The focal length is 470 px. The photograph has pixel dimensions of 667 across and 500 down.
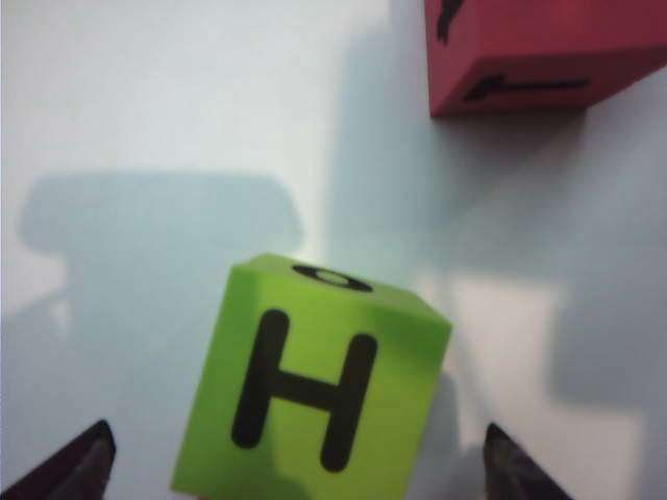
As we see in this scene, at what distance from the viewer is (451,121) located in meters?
0.15

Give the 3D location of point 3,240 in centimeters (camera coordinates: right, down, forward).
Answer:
(-10.7, -0.4, 15.1)

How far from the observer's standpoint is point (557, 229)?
0.501 ft

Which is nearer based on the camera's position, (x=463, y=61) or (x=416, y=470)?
(x=463, y=61)

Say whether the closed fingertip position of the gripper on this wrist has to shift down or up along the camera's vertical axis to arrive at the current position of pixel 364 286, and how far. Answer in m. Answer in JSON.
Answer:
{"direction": "up", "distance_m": 0.028}

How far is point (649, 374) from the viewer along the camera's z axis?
15.5 cm

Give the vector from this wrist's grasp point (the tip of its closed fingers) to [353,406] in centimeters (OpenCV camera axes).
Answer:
(1.2, -0.4, 0.8)

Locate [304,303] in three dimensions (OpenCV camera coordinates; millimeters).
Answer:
(-8, 11, 102)

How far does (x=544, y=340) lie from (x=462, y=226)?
0.05 meters

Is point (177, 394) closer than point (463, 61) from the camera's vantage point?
No

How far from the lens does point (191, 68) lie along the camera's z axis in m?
0.15

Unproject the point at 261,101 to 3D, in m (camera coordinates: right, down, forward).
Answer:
(-0.026, -0.047, 0.150)

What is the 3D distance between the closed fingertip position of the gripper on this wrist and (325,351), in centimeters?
1.9

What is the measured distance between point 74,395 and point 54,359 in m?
0.01

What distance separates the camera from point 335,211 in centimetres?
15.2

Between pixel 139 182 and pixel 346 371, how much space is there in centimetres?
9.4

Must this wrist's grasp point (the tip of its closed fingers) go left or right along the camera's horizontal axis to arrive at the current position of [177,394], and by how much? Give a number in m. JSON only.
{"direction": "left", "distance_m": 0.044}

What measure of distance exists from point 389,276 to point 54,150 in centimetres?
11.3

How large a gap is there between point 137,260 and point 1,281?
4.4cm

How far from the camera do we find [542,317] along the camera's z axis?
154 mm

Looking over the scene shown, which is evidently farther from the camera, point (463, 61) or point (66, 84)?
point (66, 84)

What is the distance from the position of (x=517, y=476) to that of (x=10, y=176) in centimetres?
16.3

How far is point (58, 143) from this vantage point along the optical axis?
5.89 inches

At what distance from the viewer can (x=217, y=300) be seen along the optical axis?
0.15 meters

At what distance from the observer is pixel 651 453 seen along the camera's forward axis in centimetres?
15.6
